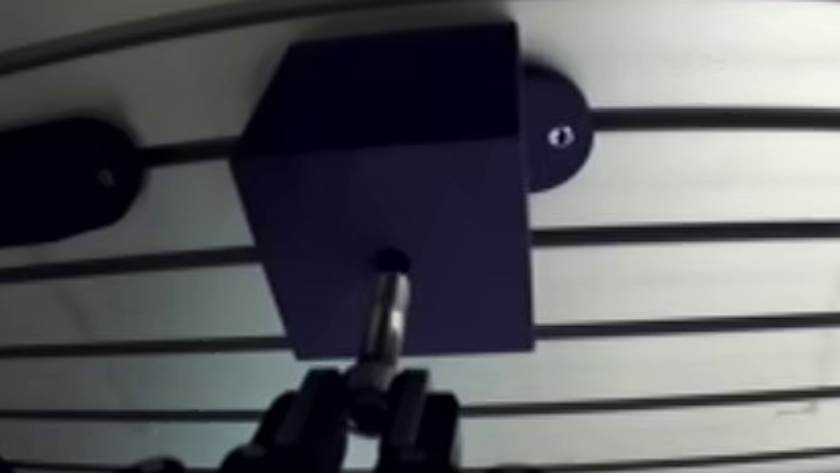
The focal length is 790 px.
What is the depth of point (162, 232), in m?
0.29
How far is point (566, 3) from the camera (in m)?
0.23
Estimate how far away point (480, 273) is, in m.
0.21
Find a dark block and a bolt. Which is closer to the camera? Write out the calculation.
Dark block: pixel (378, 160), depth ≈ 18.8 cm
Bolt: pixel (558, 136), depth ≈ 24.9 cm
Comparison: 18.8 < 24.9
Closer to the camera: dark block
